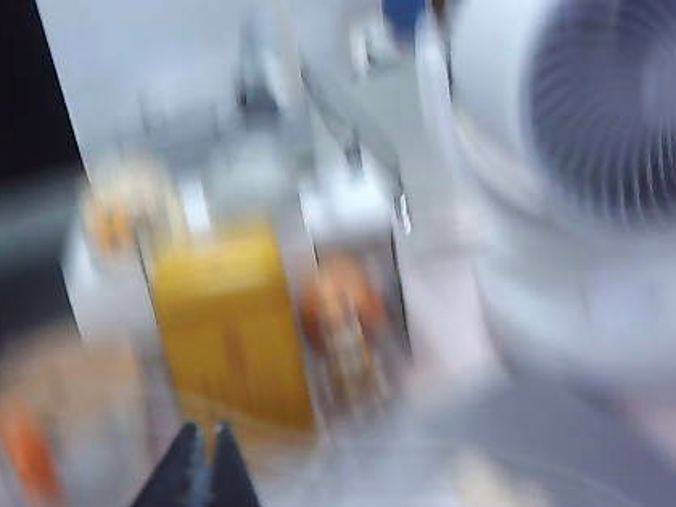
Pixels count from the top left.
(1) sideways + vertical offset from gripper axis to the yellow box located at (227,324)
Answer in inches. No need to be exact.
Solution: left 1 inch and down 10 inches
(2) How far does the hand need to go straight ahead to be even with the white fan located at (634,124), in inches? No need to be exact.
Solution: ~13 inches
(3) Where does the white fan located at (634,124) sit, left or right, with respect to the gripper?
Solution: right
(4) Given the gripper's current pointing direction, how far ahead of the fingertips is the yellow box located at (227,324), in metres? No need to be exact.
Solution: ~0.27 metres
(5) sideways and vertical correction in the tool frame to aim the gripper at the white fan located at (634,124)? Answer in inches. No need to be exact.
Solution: right 8 inches, down 5 inches
